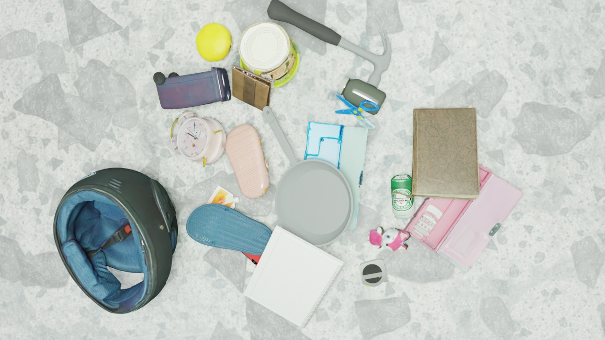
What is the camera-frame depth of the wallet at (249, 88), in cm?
102.9
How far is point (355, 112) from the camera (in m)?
1.018
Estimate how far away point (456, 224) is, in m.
1.005
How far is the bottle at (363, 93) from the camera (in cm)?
102.5
